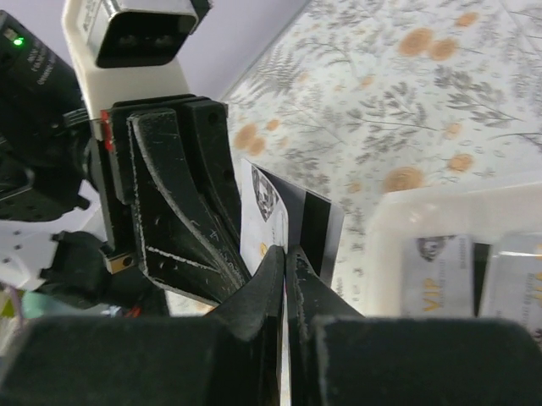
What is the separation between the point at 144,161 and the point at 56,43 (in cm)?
54.0

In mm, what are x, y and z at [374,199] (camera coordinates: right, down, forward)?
(104, -4, 362)

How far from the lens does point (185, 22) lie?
0.174 m

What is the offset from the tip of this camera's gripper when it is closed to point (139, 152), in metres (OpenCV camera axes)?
(-0.072, -0.045, 0.037)

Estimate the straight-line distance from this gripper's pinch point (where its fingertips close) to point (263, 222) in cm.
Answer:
1.9

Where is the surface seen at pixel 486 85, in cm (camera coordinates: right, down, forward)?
(20.2, -11.0, 33.2)

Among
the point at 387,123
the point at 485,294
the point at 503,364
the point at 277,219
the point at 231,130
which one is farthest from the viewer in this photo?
the point at 231,130

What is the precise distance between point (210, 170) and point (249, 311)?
0.130 metres

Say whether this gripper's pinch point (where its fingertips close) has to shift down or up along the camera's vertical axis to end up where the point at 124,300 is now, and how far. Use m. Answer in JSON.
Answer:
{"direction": "down", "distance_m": 0.119}

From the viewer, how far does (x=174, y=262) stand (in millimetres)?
215

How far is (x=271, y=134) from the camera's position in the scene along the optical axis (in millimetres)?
517

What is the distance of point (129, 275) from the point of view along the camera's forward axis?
1.729 ft

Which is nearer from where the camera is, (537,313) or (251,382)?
(251,382)

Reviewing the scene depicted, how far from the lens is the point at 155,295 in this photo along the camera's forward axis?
0.533 metres

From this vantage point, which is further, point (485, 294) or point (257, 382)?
point (485, 294)

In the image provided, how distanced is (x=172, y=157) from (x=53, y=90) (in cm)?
9.6

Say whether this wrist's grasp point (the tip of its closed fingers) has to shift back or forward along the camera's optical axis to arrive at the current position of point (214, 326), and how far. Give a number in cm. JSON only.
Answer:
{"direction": "back", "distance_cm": 11.6}

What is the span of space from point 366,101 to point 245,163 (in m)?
0.304

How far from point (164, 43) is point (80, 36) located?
0.125ft

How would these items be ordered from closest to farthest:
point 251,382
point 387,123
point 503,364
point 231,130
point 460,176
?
point 503,364, point 251,382, point 460,176, point 387,123, point 231,130

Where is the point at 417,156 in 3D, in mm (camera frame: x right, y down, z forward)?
(143, -45, 351)

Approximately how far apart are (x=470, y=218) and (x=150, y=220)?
8.79 inches

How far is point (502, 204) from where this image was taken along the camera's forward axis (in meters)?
0.247

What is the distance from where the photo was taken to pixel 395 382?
0.029 m

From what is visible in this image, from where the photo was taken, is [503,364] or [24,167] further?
[24,167]

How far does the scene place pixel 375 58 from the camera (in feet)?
1.453

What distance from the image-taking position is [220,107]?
0.203 metres
